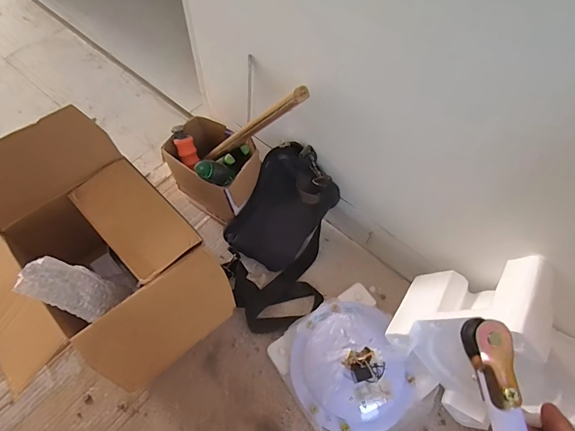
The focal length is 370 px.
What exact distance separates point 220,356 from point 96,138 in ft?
1.30

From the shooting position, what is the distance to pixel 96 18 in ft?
3.07

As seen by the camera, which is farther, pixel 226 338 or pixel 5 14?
pixel 5 14

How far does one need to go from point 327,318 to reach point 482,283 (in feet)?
0.78

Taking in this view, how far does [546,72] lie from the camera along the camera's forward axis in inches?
19.47

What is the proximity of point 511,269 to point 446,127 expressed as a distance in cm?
23.9

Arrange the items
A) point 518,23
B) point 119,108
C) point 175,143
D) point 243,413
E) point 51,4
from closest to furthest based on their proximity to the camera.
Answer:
point 518,23
point 243,413
point 175,143
point 119,108
point 51,4

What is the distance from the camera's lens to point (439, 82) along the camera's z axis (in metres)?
0.57

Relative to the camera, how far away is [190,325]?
0.49 metres

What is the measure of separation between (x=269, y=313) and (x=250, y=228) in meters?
0.15

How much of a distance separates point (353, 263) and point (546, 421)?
0.45 meters

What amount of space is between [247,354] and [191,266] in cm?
20.8

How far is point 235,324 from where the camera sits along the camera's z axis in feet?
2.08

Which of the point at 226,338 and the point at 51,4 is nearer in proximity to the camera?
the point at 226,338

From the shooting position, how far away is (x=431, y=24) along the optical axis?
55.5cm

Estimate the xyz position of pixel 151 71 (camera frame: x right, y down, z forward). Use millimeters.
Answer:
(-361, -383, 990)

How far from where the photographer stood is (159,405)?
57.7cm

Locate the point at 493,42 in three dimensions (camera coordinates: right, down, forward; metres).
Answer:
(0.296, -0.248, 0.527)

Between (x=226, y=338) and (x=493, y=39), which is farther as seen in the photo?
(x=226, y=338)

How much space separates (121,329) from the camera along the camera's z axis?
1.546 feet

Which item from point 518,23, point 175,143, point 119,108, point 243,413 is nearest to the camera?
point 518,23

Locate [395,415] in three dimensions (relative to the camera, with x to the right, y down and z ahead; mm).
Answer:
(159, 293, 538)

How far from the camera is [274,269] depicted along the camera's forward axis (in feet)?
2.25
